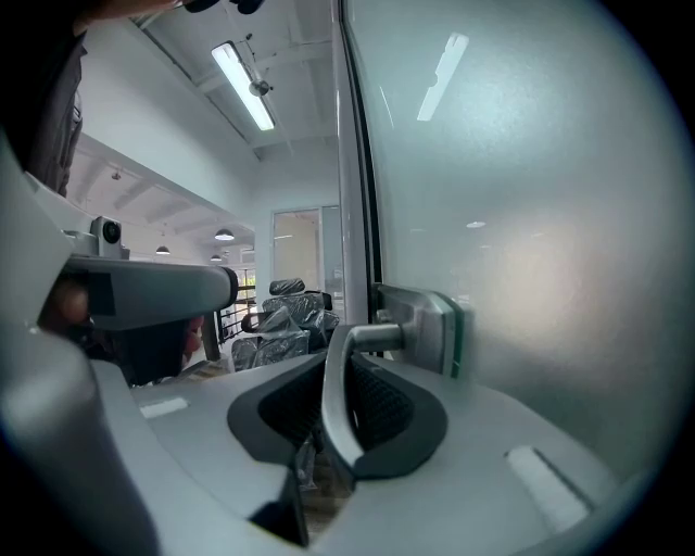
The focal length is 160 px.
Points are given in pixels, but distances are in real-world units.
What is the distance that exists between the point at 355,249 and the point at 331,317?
4.916 ft

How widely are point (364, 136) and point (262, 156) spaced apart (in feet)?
14.03

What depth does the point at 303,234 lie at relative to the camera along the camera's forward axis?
3224 mm

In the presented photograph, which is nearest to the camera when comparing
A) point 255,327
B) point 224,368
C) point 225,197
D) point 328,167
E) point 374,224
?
point 374,224

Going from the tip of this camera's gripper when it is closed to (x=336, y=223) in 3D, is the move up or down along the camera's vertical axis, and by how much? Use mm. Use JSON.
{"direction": "up", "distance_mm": 1043}

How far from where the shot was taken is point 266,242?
3179 millimetres

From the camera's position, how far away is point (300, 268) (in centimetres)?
324.8

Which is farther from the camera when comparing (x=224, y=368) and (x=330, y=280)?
(x=330, y=280)

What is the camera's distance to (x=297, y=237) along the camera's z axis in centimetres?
322.6

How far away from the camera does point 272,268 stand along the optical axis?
3.18m

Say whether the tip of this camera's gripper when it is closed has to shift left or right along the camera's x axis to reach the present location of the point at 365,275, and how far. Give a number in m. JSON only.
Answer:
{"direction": "right", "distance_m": 0.039}

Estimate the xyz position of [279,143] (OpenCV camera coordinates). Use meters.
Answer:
(-1.451, -2.944, 2.981)

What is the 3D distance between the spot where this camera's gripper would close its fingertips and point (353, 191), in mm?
239

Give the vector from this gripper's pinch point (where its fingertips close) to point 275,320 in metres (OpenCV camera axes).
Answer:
(-0.490, 0.284, 1.004)

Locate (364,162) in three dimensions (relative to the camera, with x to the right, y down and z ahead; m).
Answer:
(0.035, -0.196, 0.252)

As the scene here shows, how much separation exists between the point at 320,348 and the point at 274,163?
384.3cm

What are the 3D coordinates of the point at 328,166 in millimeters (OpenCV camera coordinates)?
(-323, -2245, 3052)

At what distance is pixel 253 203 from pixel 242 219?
0.48m

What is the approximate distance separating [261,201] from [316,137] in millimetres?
1889

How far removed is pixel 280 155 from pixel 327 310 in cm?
358.6

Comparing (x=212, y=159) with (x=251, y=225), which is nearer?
(x=212, y=159)

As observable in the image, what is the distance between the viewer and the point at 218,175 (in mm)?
2132

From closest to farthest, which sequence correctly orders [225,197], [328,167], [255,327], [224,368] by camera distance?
1. [255,327]
2. [224,368]
3. [225,197]
4. [328,167]

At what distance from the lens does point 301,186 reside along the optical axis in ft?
10.20

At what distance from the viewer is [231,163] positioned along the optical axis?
93.38 inches

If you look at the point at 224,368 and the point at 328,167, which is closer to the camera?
the point at 224,368

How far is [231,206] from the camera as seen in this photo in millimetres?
2595
